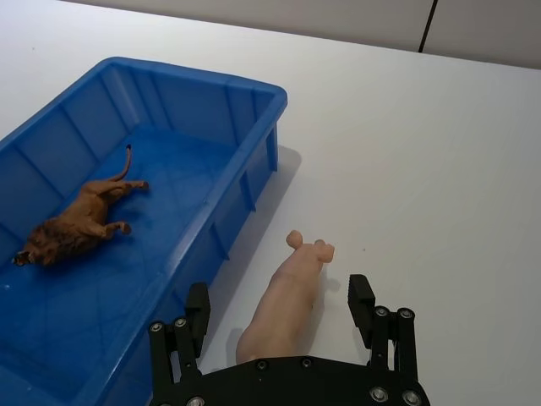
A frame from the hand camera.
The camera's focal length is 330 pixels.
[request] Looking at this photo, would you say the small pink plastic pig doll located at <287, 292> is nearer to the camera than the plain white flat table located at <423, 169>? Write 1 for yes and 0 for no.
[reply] 1
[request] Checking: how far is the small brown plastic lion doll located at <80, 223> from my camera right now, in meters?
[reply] 0.240 m.
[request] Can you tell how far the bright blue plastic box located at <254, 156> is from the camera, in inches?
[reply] 8.8 in.
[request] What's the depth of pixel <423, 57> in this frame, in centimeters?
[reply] 39.0 cm.
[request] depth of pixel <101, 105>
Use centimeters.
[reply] 29.9 cm.
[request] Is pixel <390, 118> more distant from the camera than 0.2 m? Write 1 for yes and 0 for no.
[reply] 1
